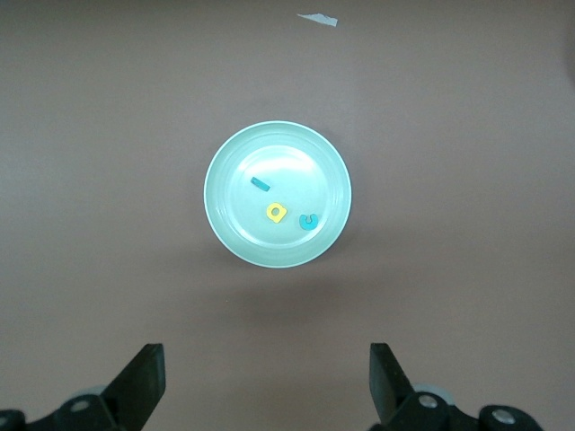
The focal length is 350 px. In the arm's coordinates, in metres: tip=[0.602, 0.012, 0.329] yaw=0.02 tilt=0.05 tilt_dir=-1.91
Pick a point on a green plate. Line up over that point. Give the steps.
Green plate: pixel (276, 168)
Going straight down, the gripper lands at: (287, 232)
Offset right in the image ≈ -0.013 m
Offset up in the image ≈ 0.090 m
Image right, in the arm's axes = (cos(yaw), sin(yaw)) = (cos(0.02), sin(0.02)) = (1.000, 0.020)
Image up, in the arm's axes = (-sin(yaw), cos(yaw)) = (-0.020, 1.000)
Move = offset right * image right + offset up * image up = -0.013 * (1.000, 0.020) + 0.090 * (-0.020, 1.000) = (-0.015, 0.090) m
Target = tip + move = (0.602, 0.012) + (-0.015, 0.090) = (0.587, 0.102) m
Length of the move = sqrt((-0.015)^2 + 0.090^2) = 0.091 m
Lined up to begin with (within 0.02 m)? 0.091 >= 0.02, so no
